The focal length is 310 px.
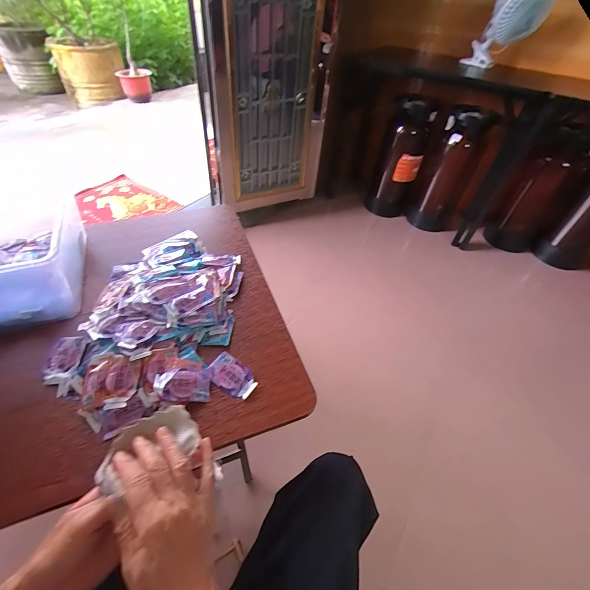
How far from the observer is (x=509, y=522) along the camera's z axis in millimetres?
1344

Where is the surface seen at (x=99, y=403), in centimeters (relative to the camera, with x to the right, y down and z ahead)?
(-27.0, 14.7, 42.5)

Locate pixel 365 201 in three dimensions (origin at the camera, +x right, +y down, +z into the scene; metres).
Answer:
(0.415, -0.563, 1.833)

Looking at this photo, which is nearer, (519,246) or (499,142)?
(499,142)

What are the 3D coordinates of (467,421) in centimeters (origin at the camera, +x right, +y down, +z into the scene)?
(85.9, 62.6, 161.0)

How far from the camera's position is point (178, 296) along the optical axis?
52.9cm

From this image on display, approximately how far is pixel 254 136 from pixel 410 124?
779mm

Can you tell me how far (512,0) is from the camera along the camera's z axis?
111.5 cm

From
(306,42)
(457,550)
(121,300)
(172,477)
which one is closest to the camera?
(172,477)

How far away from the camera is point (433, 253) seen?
1873 mm

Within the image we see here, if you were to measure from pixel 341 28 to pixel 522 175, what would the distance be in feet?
3.540

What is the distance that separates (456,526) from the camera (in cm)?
132.3

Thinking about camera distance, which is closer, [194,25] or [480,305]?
[194,25]

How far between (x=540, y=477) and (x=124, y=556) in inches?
67.18

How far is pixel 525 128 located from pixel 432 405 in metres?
1.393

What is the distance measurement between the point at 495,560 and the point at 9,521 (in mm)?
1613

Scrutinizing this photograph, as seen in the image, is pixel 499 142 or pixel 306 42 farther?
pixel 499 142

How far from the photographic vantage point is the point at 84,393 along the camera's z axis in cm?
43.4

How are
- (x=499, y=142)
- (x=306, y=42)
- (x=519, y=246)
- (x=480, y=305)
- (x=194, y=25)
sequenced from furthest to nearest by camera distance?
(x=480, y=305) > (x=519, y=246) > (x=499, y=142) > (x=306, y=42) > (x=194, y=25)

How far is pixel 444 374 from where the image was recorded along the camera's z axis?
177.7 centimetres

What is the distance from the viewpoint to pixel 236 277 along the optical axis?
2.006 ft

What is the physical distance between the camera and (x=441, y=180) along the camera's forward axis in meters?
1.645

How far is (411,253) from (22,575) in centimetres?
194.3
